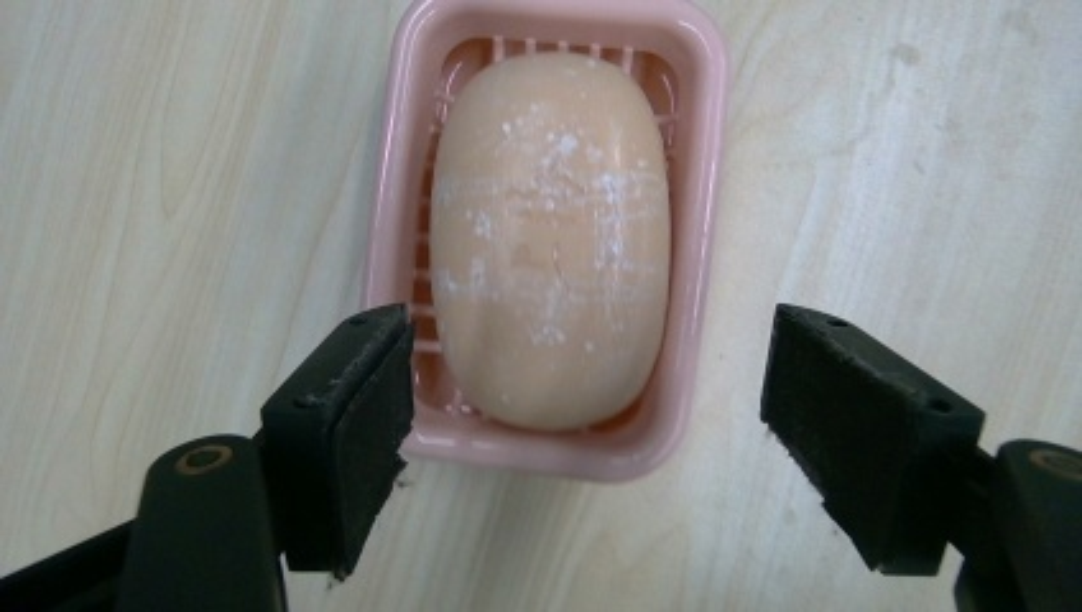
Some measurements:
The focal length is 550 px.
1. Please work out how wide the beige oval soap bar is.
6 centimetres
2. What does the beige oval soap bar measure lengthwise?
9 centimetres
